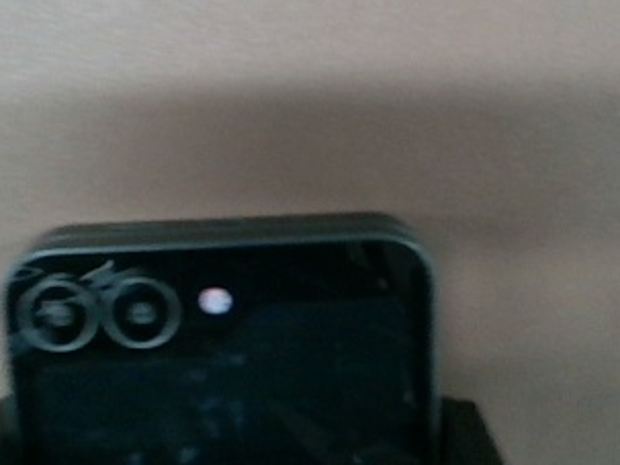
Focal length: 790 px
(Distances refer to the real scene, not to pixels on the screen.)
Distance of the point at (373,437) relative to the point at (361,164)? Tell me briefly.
approx 4.6 centimeters
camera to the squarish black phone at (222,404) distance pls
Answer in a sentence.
It's 13.6 centimeters away.
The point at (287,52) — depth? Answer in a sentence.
It's roughly 13.4 centimeters from the lens.
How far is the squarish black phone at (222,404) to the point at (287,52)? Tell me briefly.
Roughly 6.0 centimeters.
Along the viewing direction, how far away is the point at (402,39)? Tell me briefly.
Close to 13.5 centimeters.
